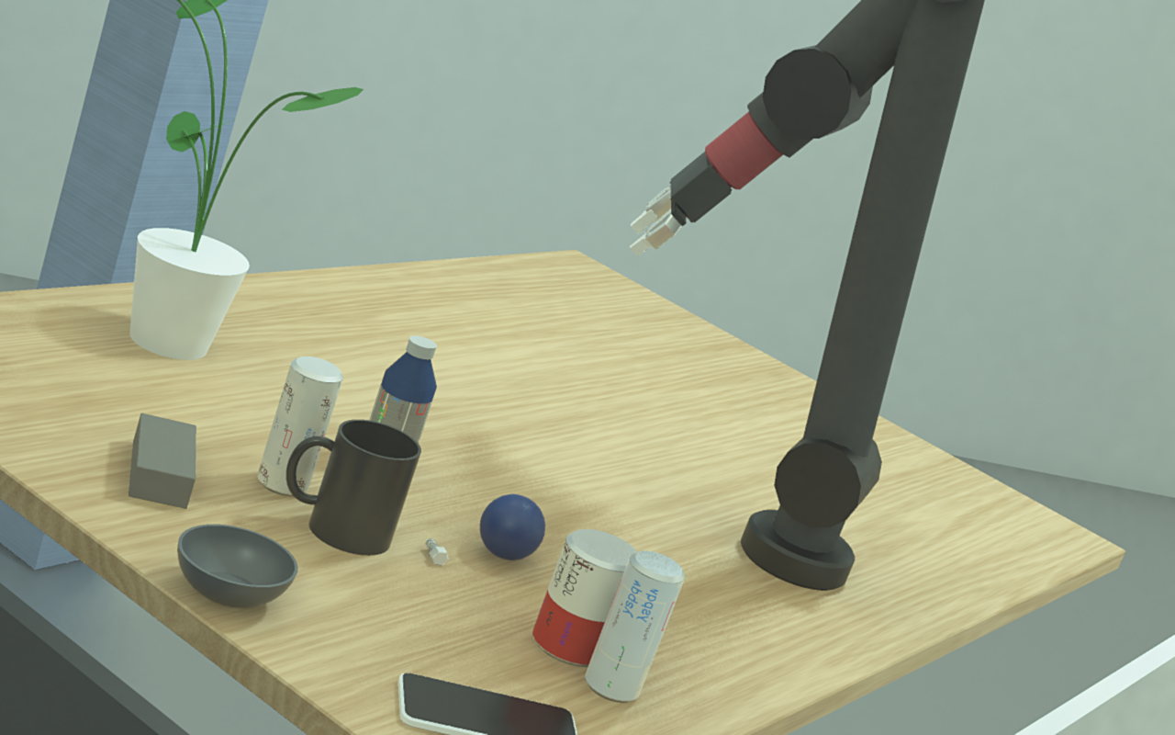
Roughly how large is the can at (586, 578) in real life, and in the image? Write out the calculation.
Physical span ≈ 12.5 cm
Opposite edges: (553, 657), (606, 533)
Span in the image = √((606 − 553)² + (657 − 533)²) = 135 px
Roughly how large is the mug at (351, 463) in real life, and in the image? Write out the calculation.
Physical span ≈ 12.7 cm
Opposite edges: (326, 542), (366, 420)
Span in the image = √((366 − 326)² + (542 − 420)²) = 128 px
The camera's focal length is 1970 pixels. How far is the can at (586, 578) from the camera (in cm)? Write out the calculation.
Depth = focal length × physical span ÷ span in the image = 1970 × 12.5 ÷ 135 = 182.4 cm
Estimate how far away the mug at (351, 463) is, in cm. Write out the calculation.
Depth = focal length × physical span ÷ span in the image = 1970 × 12.7 ÷ 128 = 195.5 cm
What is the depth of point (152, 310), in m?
2.163
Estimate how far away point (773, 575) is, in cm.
218.0
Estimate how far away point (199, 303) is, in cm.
215.8
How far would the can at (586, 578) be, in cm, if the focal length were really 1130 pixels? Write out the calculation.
Depth = focal length × physical span ÷ span in the image = 1130 × 12.5 ÷ 135 = 104.6 cm
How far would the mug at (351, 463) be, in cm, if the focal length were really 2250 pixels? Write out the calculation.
Depth = focal length × physical span ÷ span in the image = 2250 × 12.7 ÷ 128 = 223.2 cm
